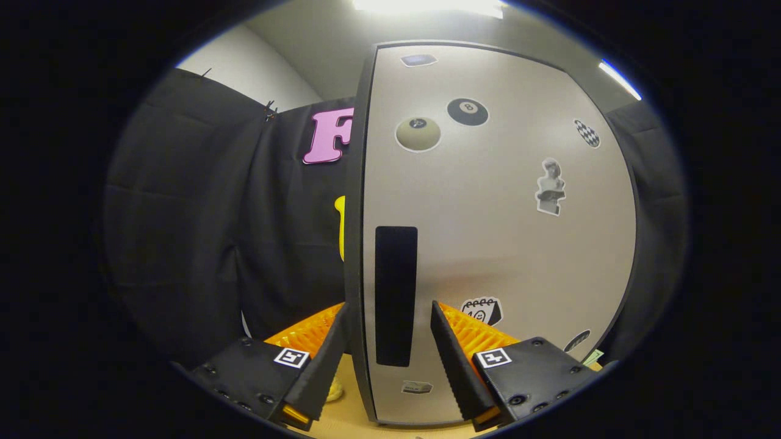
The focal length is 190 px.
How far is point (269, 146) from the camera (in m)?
0.745
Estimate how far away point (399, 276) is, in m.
0.149
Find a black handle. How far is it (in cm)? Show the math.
Pixel: (396, 296)
Edges: (374, 295), (415, 297)
Size in the image = √((415 − 374)² + (297 − 295)²) = 41 px
Real size ≈ 3.3 cm
Depth = focal length × real size / size in the image = 190 × 3.3 / 41 = 15.3 cm
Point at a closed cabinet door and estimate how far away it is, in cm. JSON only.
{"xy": [500, 244], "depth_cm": 14.2}
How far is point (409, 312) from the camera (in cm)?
14.8
